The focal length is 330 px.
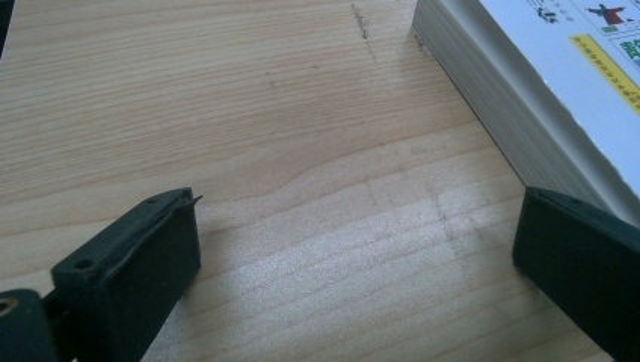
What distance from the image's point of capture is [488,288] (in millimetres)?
93

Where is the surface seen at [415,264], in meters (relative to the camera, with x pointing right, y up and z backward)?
(0.028, -0.025, -0.096)

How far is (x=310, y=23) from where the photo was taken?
0.143 m

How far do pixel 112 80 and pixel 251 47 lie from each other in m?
0.057

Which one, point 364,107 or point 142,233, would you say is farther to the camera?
point 364,107

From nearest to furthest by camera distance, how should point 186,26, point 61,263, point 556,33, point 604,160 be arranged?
point 61,263 → point 604,160 → point 556,33 → point 186,26

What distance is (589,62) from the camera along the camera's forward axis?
9.9cm

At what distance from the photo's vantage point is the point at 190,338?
3.48 inches

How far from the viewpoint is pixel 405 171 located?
0.110m

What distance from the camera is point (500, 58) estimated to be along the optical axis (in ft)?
0.338

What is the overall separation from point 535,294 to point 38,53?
204mm

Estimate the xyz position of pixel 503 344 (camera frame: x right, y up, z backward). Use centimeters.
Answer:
(4.9, -4.4, -8.7)

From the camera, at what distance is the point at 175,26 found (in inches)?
5.63

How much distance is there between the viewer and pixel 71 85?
12.9 centimetres

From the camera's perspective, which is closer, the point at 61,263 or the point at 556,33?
the point at 61,263

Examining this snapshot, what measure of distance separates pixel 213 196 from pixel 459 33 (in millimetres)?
102

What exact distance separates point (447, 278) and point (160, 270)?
0.075 meters
